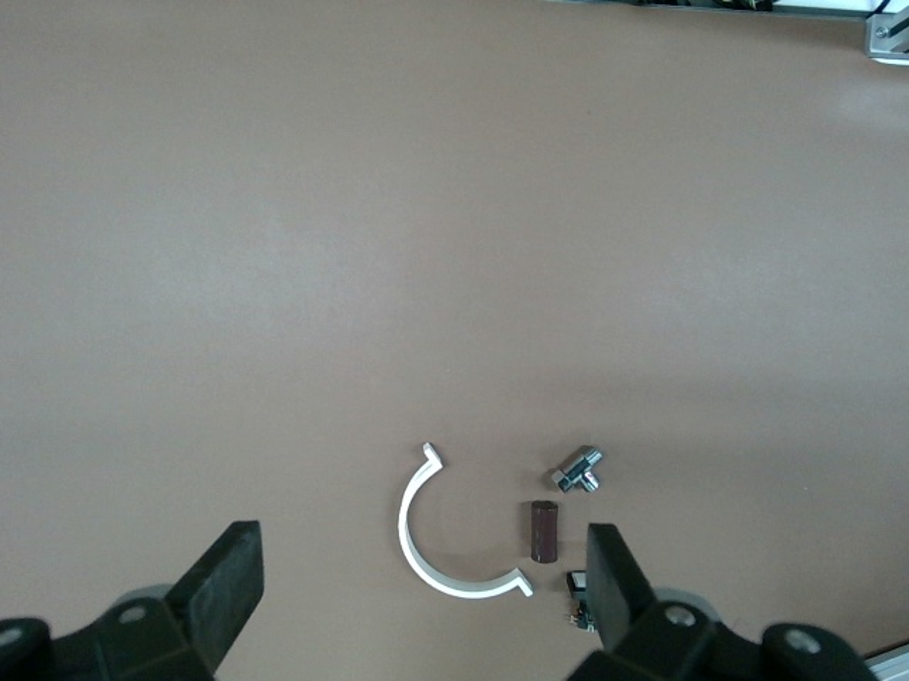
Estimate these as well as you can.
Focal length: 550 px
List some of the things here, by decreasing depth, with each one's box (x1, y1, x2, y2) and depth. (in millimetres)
1. white curved plastic piece: [398, 443, 533, 599]; 602 mm
2. small black electronic part: [551, 445, 604, 492]; 596 mm
3. dark brown cylinder: [531, 501, 558, 563]; 595 mm

